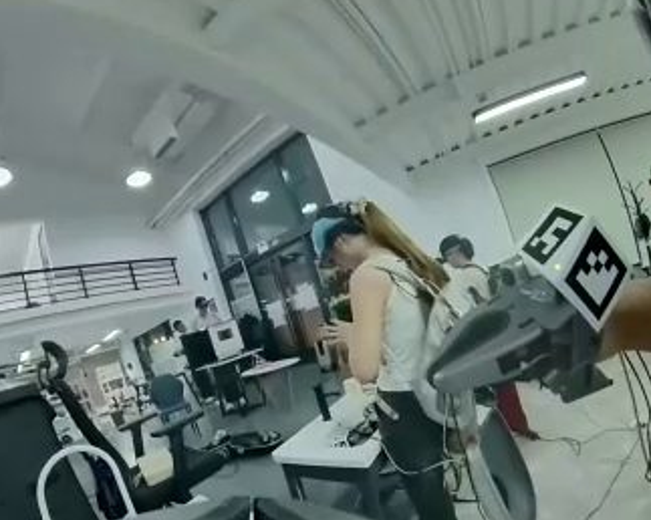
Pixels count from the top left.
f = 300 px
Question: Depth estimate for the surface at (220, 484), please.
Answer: roughly 1579 mm

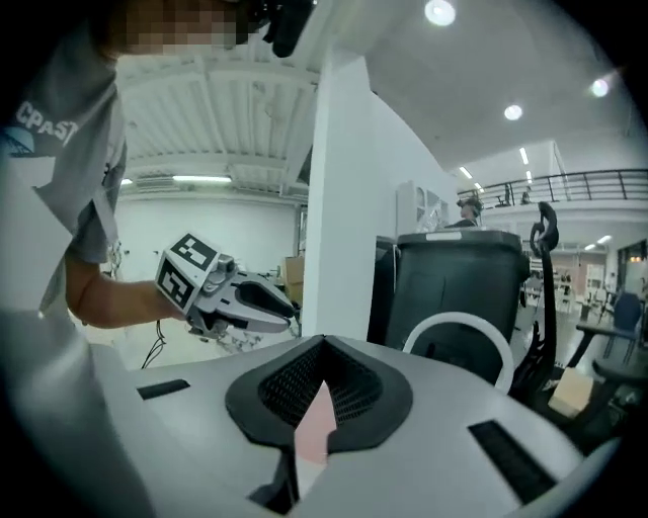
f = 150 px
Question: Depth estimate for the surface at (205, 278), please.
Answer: roughly 160 mm

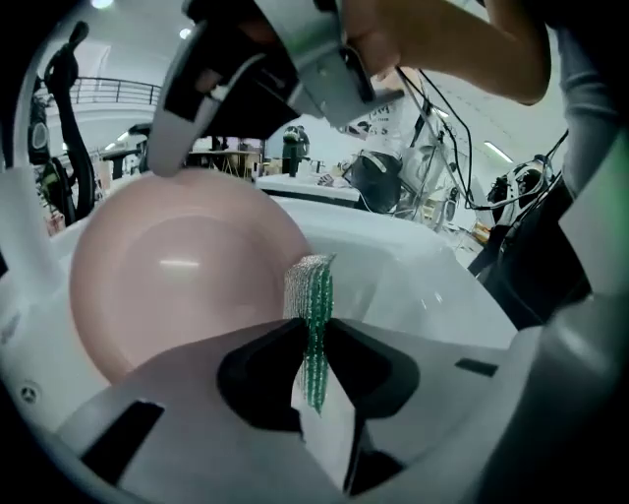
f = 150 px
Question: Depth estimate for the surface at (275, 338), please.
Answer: roughly 71 mm

